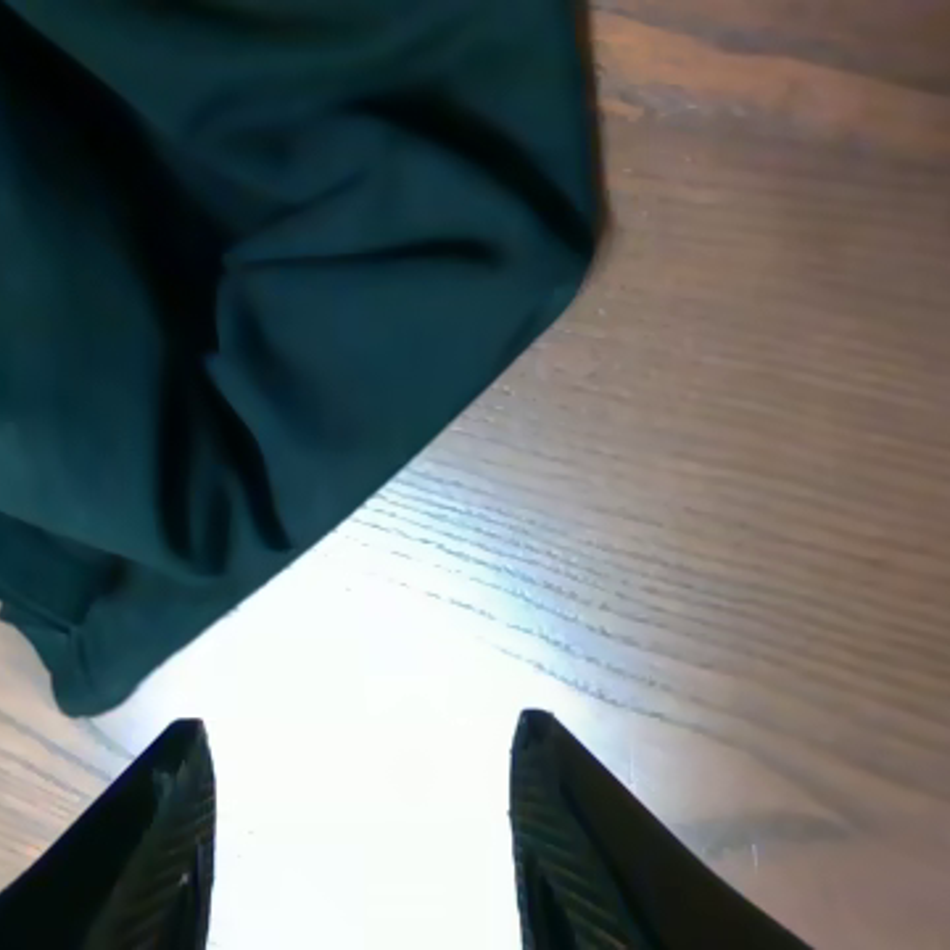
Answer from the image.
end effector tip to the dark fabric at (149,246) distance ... 19.7 cm.
